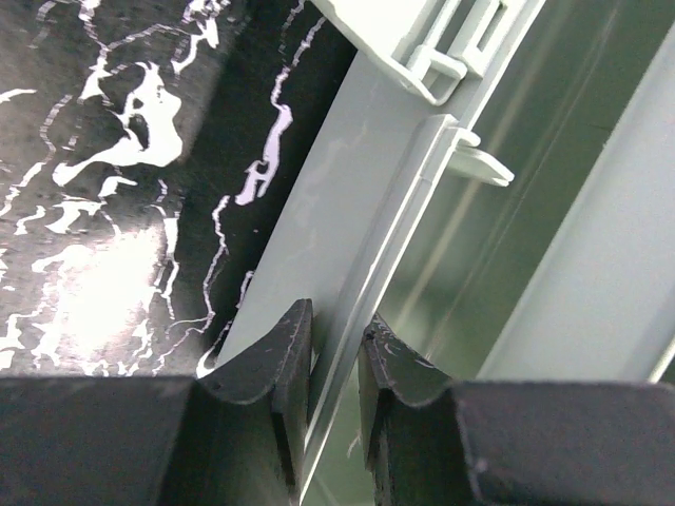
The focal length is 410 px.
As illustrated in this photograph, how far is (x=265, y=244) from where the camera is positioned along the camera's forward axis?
217 millimetres

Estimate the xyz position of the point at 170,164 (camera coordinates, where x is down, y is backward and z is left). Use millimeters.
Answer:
(-40, -177, 73)

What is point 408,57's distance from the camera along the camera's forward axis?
0.11m

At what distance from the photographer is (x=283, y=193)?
212mm

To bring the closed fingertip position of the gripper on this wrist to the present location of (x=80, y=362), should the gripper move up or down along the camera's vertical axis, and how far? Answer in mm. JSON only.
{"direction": "down", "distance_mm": 29}

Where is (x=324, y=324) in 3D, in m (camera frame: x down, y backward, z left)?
(0.022, -0.134, 0.005)

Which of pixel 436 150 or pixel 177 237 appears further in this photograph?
pixel 177 237

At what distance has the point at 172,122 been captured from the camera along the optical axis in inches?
6.73

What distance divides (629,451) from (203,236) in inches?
7.45

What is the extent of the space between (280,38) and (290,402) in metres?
0.16

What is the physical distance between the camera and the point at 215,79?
0.17 meters

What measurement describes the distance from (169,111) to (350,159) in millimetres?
79

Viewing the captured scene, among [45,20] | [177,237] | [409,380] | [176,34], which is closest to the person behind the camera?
[409,380]

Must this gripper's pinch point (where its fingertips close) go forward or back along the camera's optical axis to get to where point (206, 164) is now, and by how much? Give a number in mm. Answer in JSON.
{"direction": "forward", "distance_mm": 36}

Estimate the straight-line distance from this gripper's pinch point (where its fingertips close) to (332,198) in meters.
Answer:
0.04

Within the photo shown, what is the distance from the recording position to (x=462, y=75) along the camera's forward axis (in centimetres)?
11.1

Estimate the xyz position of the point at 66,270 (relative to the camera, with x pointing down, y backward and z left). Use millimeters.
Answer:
(6, -169, 113)

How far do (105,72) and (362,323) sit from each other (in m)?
0.13

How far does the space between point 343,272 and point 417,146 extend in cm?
4.6

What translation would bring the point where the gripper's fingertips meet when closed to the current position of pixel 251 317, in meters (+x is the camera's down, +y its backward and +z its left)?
(0.010, -0.047, 0.040)

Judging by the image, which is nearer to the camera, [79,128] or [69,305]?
[79,128]

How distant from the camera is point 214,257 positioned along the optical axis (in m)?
0.20

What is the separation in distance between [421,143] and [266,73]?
10.3cm

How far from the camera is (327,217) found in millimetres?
158

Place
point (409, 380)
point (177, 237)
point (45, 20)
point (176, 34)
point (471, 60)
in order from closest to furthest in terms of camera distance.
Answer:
1. point (409, 380)
2. point (471, 60)
3. point (45, 20)
4. point (176, 34)
5. point (177, 237)

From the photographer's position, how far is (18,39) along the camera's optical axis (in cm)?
13.6
